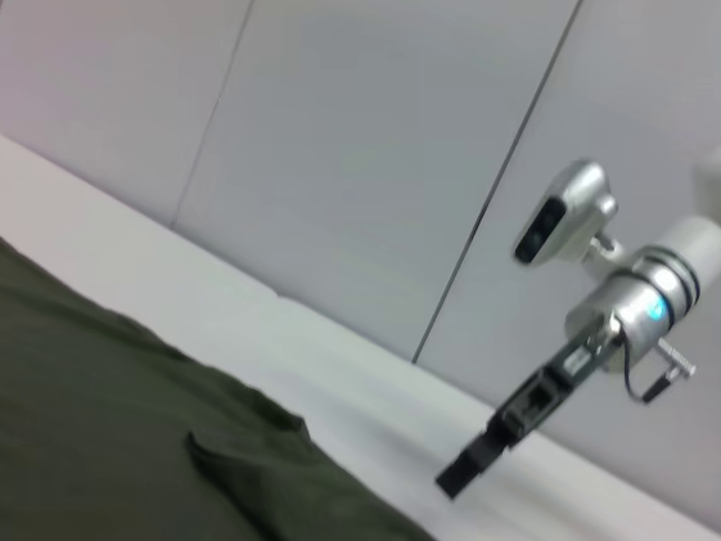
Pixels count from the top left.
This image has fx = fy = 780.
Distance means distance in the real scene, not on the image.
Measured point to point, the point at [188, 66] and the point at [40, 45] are 23 centimetres apart.
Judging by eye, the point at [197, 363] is 63 centimetres from the camera.
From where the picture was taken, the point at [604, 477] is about 81 centimetres away.
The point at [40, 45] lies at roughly 106 centimetres from the camera.
